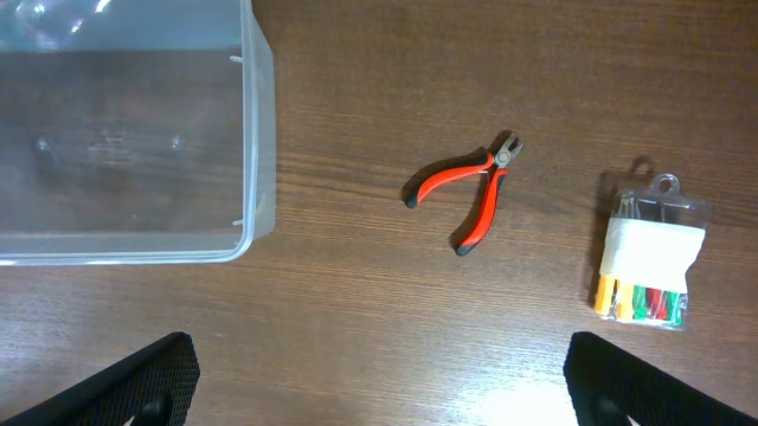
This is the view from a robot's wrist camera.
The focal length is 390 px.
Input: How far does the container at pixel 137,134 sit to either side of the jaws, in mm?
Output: 212 mm to the left
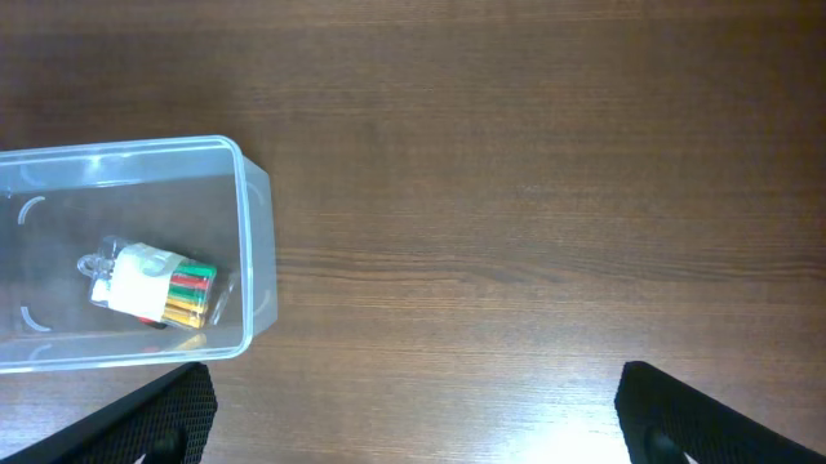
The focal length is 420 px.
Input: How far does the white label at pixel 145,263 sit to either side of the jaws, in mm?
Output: 256 mm to the left
